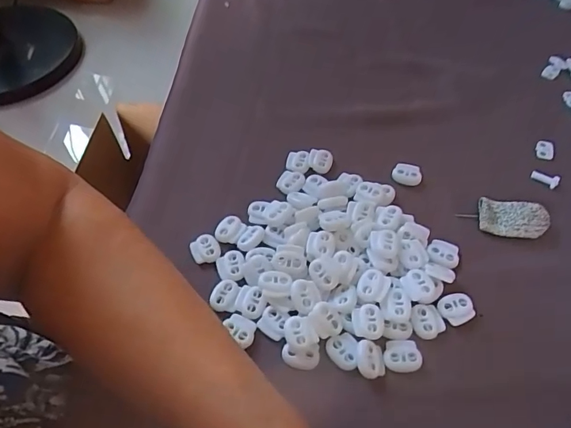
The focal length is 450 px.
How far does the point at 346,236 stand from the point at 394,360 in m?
0.087

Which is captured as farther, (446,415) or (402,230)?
(402,230)

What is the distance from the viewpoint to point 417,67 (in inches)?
17.20

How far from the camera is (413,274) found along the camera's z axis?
0.971 feet

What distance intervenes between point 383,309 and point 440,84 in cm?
24.7

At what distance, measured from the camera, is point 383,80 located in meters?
0.437

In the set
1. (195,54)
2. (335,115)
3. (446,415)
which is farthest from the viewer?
(195,54)

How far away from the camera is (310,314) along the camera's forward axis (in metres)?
0.279

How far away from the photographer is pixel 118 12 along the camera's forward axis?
4.826 ft

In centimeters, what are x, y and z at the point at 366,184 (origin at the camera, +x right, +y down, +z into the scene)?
(6.1, -2.2, 33.9)

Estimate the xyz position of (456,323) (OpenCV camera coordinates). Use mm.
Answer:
(107, 68, 283)

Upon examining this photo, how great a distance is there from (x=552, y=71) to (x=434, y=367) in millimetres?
324

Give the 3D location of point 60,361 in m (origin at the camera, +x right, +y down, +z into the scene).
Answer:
(-0.158, 0.103, 0.316)

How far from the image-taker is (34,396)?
0.941 ft

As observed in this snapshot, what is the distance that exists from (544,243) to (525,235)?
0.015 metres

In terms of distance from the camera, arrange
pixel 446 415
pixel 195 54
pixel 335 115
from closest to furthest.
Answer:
pixel 446 415
pixel 335 115
pixel 195 54

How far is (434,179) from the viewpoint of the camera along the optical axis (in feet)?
1.154

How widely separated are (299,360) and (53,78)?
130.4 cm

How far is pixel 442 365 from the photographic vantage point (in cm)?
26.7

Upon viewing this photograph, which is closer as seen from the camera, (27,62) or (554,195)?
(554,195)

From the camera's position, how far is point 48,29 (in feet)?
4.012

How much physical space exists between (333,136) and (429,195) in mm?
103

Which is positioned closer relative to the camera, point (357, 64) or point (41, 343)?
point (41, 343)
